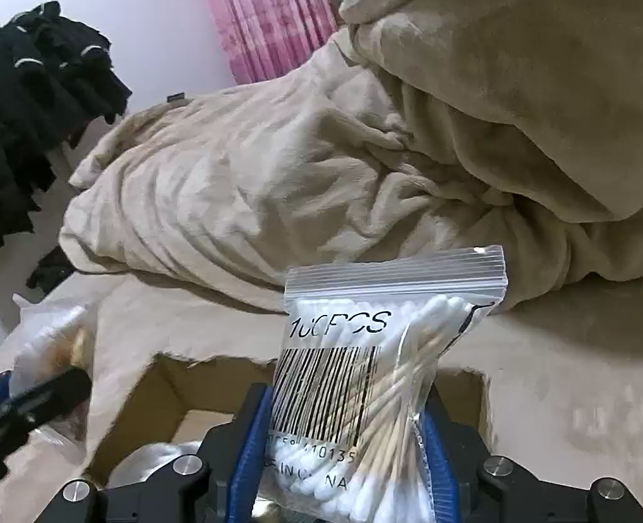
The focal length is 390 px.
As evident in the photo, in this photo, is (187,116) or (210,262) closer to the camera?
(210,262)

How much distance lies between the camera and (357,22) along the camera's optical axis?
13.18 inches

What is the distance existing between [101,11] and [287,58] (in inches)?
54.09

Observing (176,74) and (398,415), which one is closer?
(398,415)

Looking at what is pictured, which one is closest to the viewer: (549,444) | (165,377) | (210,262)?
(549,444)

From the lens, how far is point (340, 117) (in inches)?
12.95

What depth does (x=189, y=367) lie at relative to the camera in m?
0.288

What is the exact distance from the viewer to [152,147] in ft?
2.100

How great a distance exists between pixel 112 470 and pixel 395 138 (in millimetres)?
362

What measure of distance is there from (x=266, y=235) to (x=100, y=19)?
2432 mm

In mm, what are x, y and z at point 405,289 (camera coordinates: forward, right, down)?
(118, 26, 8)

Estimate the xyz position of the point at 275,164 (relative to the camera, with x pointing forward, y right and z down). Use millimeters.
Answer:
(353, -43, -90)

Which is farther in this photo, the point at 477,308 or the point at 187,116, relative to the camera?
the point at 187,116

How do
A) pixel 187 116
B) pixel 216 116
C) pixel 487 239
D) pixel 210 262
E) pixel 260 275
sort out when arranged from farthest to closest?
pixel 187 116 > pixel 216 116 > pixel 210 262 > pixel 260 275 > pixel 487 239

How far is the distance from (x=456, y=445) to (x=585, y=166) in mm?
232

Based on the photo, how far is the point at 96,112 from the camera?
1.485 m

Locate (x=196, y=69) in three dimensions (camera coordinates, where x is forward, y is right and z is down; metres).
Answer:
(2.520, -0.924, -1.421)

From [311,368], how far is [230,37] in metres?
3.110

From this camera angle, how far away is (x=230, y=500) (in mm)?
65

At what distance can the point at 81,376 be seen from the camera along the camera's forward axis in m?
0.157

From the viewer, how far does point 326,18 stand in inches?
90.72

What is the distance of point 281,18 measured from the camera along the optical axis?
2.376 metres

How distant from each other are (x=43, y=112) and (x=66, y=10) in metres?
0.966
